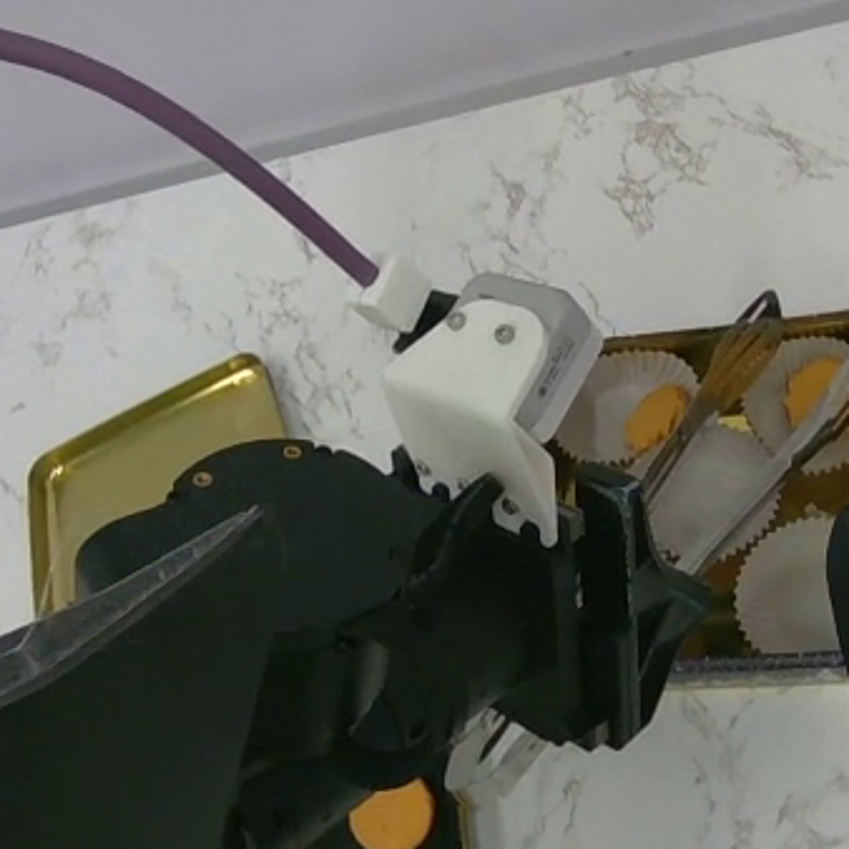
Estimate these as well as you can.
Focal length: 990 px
Query: Suppose someone mistakenly exchanged the positions of the paper cup located at (591, 435) and the orange cookie located at (807, 385). Would the paper cup located at (591, 435) end up on the left or right of the orange cookie located at (807, 385) from this camera's view?
Result: right
Query: Suppose the photo fades out column by column, beginning on the right. Is the paper cup located at (591, 435) gone before the middle of the picture?
Result: yes
Query: Which way, right or left, would I slide the gripper in a photo edit to move it toward the orange cookie located at (807, 385)?
Result: right
